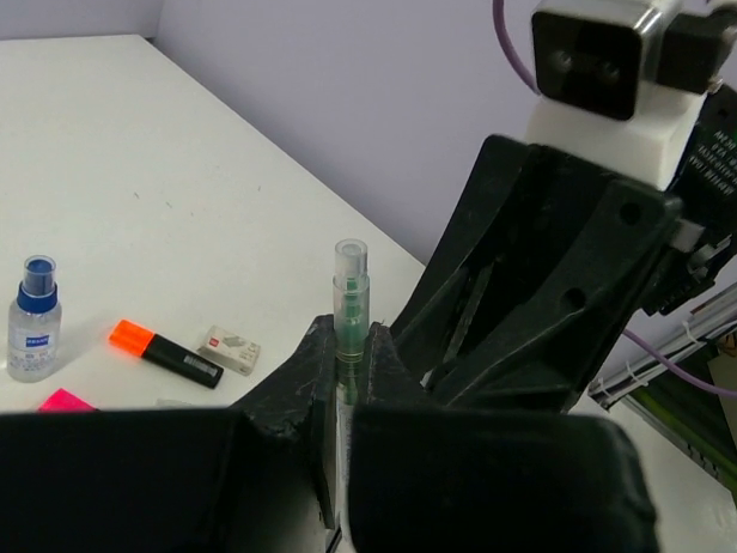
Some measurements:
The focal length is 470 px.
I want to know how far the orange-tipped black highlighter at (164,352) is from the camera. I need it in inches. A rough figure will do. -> approximately 17 in
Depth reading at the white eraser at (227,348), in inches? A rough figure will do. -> approximately 18 in
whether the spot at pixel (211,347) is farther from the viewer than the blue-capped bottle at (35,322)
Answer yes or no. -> yes
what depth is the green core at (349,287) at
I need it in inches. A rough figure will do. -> approximately 5 in
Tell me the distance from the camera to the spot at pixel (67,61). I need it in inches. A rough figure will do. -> approximately 26 in
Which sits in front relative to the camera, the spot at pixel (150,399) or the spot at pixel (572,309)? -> the spot at pixel (572,309)
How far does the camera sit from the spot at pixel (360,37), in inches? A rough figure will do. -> approximately 28 in
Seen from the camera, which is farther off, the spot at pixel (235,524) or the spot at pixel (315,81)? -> the spot at pixel (315,81)
